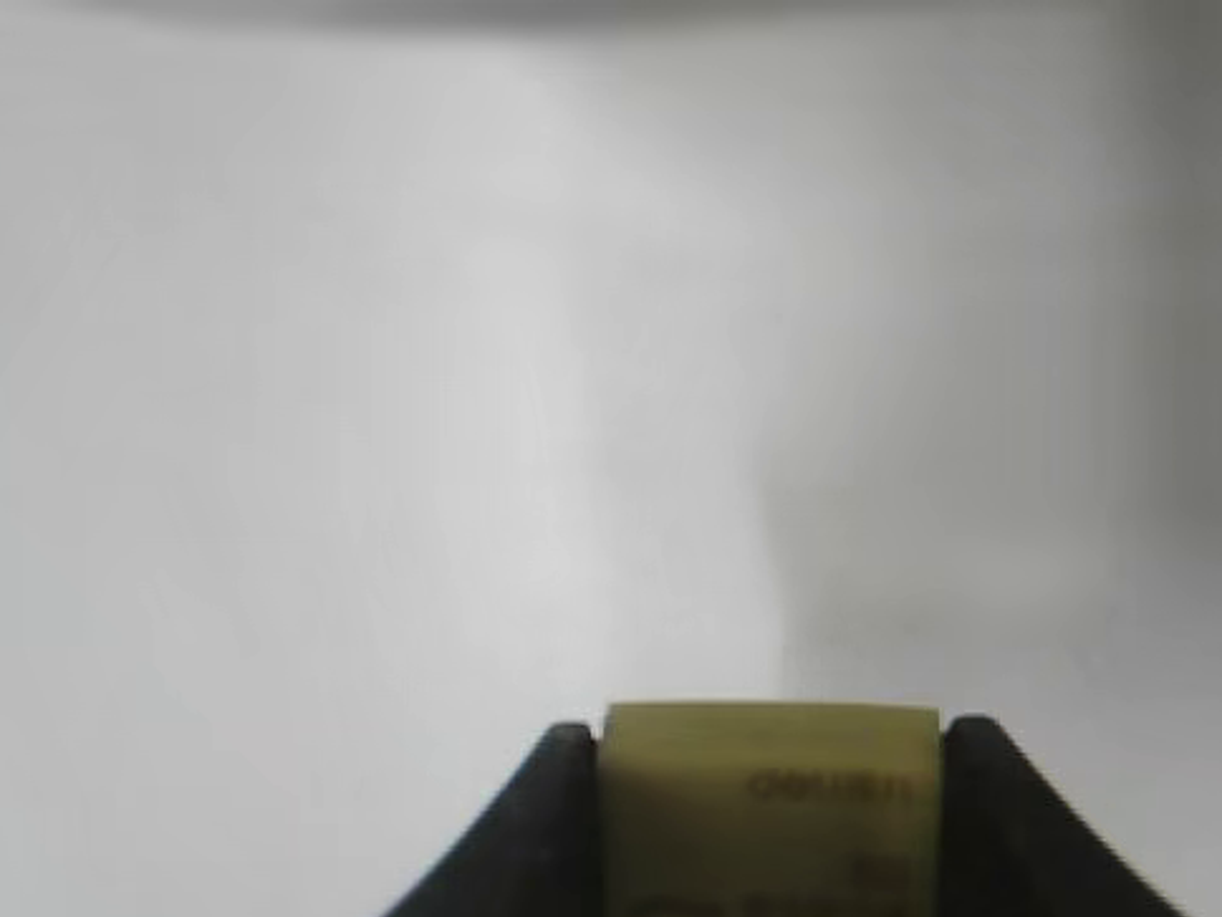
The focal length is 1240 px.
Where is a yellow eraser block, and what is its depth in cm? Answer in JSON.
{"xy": [768, 827], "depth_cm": 10.6}
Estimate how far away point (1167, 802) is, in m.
0.180
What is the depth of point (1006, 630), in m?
0.174
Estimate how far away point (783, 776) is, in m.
0.106
